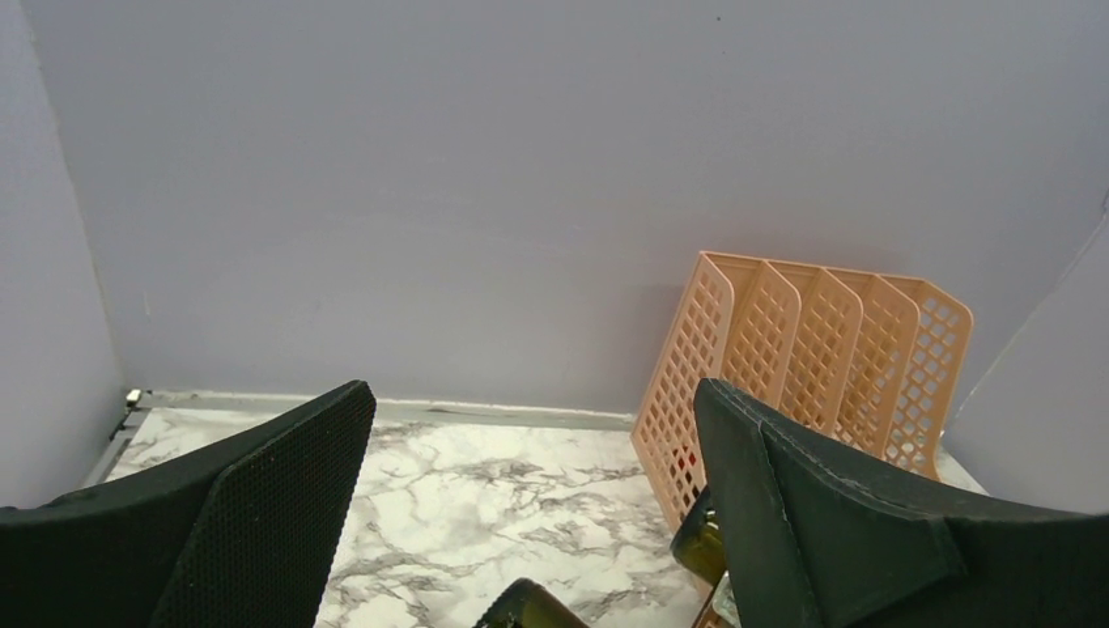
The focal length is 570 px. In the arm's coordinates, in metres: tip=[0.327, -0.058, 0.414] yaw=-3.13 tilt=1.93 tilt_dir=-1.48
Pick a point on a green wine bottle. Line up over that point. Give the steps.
Green wine bottle: at (699, 543)
Going straight down, the gripper lands: below the picture
Error right in the picture ≈ 0.169 m
Error up in the picture ≈ 0.168 m
Picture right, in the arm's axes = (cos(yaw), sin(yaw)) = (cos(-3.13), sin(-3.13)) = (-1.000, -0.012)
Picture up, in the arm's axes = (-sin(yaw), cos(yaw)) = (0.012, -1.000)
Move = error right × picture right + error up × picture up = 0.169 × (-1.000, -0.012) + 0.168 × (0.012, -1.000) = (-0.167, -0.170) m
Target = tip + move = (0.327, -0.058) + (-0.167, -0.170) = (0.160, -0.228) m
Distance to move = √((-0.167)² + (-0.170)²) = 0.238 m
Lined up already (within 0.02 m)? 0.238 ≥ 0.02, so no
